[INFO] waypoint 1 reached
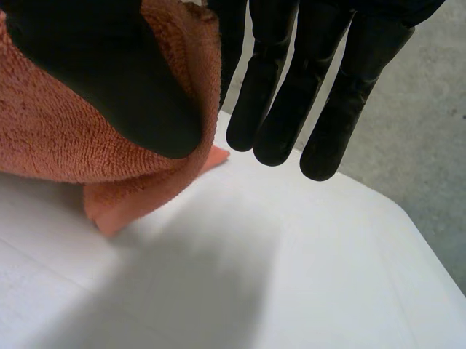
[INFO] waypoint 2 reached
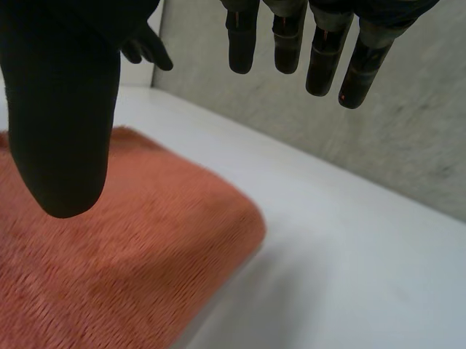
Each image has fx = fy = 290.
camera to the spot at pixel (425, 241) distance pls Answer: 441 millimetres
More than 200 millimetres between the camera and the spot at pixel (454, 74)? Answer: yes
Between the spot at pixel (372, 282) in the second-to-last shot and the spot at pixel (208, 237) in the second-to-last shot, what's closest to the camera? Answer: the spot at pixel (208, 237) in the second-to-last shot
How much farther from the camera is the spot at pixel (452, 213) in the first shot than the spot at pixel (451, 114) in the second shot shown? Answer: 112 millimetres
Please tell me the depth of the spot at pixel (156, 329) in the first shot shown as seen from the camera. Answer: 149 millimetres
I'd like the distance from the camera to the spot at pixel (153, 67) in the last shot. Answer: 860 millimetres
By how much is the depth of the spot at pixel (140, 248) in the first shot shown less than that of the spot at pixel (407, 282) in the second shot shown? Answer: 167 millimetres
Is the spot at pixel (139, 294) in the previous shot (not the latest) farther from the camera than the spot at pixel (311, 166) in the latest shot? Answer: no
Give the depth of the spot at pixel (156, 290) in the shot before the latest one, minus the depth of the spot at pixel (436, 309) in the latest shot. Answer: -162 millimetres
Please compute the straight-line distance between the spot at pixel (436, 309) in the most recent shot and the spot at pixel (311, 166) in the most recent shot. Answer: 322 millimetres
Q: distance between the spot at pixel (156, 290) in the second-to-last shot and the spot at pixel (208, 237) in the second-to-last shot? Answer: 71 millimetres
